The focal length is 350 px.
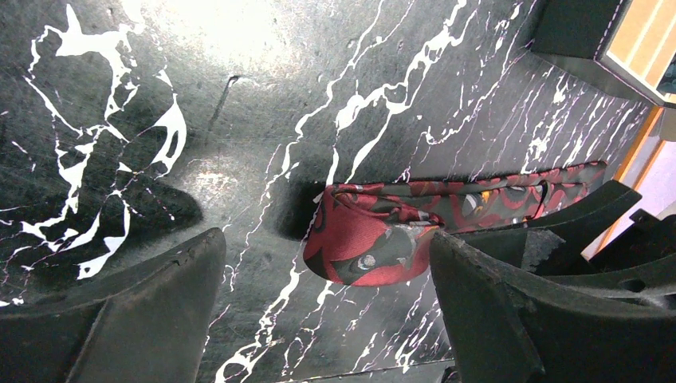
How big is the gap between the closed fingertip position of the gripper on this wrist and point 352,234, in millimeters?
21

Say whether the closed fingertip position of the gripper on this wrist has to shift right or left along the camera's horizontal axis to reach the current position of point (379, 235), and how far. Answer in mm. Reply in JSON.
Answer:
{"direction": "right", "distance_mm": 25}

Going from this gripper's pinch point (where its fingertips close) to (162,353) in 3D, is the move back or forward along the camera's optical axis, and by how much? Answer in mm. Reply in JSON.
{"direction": "back", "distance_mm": 57}

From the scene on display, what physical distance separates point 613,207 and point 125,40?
10.66 inches

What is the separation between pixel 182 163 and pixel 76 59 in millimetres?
49

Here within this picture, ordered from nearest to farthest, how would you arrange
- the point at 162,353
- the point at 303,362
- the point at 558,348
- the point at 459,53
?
the point at 558,348, the point at 162,353, the point at 459,53, the point at 303,362

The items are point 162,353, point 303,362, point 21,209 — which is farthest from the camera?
point 303,362

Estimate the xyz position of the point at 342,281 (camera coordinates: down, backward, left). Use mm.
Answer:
(43, -173, -5)

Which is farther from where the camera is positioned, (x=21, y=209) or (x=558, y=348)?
(x=21, y=209)

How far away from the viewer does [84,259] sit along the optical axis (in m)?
0.133

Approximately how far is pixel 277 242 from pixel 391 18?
0.129m

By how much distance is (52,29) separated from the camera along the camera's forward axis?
100 mm

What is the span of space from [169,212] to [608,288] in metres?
0.208

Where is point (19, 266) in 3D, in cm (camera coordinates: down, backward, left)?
(2.5, -12.0, 11.1)

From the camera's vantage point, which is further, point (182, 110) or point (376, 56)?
point (376, 56)

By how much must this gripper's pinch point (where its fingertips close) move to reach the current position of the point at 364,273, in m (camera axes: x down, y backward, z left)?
(0.022, -0.024, -0.019)

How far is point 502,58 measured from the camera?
0.796ft

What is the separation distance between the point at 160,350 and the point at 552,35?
0.300m

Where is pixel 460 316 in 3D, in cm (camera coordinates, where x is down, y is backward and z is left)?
(4.0, -11.3, -4.2)

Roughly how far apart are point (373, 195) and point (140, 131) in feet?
0.425

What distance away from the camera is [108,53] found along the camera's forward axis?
110 millimetres

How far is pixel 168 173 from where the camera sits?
13.8 cm

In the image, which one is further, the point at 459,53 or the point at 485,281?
the point at 459,53

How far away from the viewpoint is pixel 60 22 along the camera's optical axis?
0.330 ft

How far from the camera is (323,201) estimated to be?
0.178 m

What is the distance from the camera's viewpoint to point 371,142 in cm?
20.0

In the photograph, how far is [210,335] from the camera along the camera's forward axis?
7.41 inches
